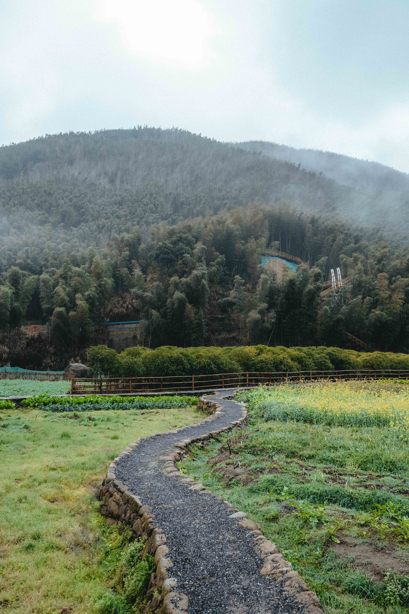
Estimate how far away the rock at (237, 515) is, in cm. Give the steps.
Edge pixels: (230, 515), (246, 518)
Physical size ≈ 18.5 cm
Size in the image = sqrt((246 - 230)^2 + (518 - 515)^2) = 16 px
Focal length ≈ 370 px
Depth = focal length * physical size / size in the image = 370 * 18.5 / 16 = 427.8 cm
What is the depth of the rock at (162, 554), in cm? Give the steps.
Edge pixels: (167, 547), (154, 562)
Physical size ≈ 18.0 cm
Size in the image = sqrt((167 - 154)^2 + (562 - 547)^2) = 20 px
Depth = focal length * physical size / size in the image = 370 * 18.0 / 20 = 333.0 cm
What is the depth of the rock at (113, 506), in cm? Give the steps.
Edge pixels: (112, 498), (113, 516)
Physical size ≈ 25.3 cm
Size in the image = sqrt((113 - 112)^2 + (516 - 498)^2) = 18 px
Depth = focal length * physical size / size in the image = 370 * 25.3 / 18 = 520.1 cm
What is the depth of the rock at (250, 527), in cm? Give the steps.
Edge pixels: (238, 522), (262, 531)
Physical size ≈ 26.1 cm
Size in the image = sqrt((262 - 238)^2 + (531 - 522)^2) = 26 px
Depth = focal length * physical size / size in the image = 370 * 26.1 / 26 = 371.4 cm
